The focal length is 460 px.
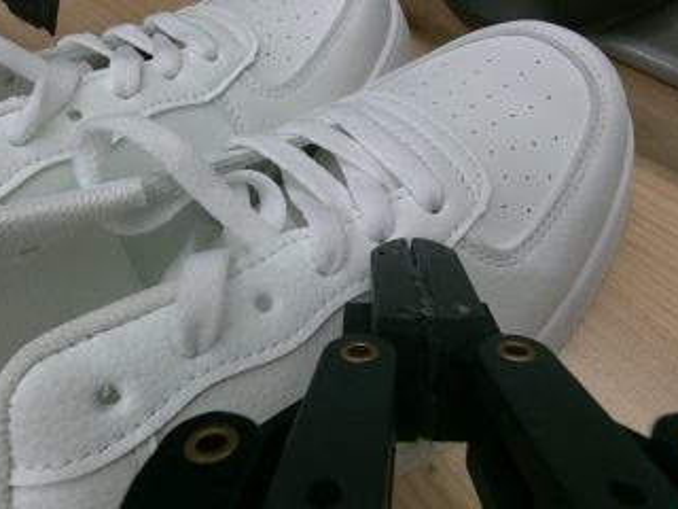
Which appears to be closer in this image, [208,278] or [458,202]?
[208,278]

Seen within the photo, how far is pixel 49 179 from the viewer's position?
0.128m

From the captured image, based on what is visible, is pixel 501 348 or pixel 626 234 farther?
pixel 626 234

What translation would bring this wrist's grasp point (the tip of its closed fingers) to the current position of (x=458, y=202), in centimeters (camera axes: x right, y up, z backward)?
(1.4, 2.2, -0.5)

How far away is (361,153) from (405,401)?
69 mm

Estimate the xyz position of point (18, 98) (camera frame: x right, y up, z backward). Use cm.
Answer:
(-8.5, 4.2, -12.8)

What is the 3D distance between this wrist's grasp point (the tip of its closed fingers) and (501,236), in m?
0.028

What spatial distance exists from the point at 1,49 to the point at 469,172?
0.138 meters

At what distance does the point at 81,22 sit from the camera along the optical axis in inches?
12.82

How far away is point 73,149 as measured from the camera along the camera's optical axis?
5.19 inches

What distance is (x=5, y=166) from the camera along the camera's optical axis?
12.3 centimetres

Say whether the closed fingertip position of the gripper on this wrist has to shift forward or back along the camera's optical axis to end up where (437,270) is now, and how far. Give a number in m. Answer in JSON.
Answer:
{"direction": "back", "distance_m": 0.020}

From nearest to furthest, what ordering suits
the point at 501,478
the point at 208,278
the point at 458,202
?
1. the point at 501,478
2. the point at 208,278
3. the point at 458,202

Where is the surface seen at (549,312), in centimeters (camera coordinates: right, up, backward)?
(6.0, -1.7, -12.6)

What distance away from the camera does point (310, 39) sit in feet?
0.559

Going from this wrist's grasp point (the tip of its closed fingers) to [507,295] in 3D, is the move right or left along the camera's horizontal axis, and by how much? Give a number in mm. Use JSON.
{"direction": "right", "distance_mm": 26}

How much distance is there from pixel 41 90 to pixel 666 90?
8.98 inches

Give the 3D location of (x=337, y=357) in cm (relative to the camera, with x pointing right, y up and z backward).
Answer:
(0.0, -1.6, -7.2)

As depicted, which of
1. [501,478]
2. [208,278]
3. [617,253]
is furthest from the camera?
[617,253]

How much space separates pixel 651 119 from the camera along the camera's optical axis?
18.1 cm

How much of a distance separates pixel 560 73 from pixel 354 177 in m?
0.080

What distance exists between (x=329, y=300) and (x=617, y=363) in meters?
0.108

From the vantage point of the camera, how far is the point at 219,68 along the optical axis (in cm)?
15.8

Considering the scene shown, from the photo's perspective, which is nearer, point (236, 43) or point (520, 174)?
point (520, 174)

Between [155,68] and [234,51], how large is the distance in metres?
0.027

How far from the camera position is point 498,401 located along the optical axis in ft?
0.203

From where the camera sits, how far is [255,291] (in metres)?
0.093
